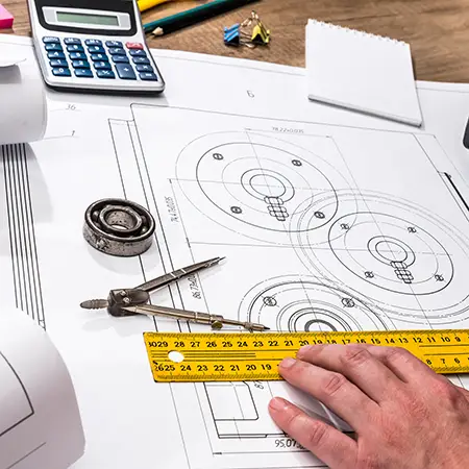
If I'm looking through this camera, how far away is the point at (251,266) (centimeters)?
82 cm
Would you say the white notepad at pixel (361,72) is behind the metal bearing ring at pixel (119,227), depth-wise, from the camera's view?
yes
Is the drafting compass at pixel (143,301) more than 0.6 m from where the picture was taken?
yes
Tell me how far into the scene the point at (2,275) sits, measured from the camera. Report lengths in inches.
30 in
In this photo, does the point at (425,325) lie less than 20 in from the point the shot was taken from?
no
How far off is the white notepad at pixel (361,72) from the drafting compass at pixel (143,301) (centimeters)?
39 cm
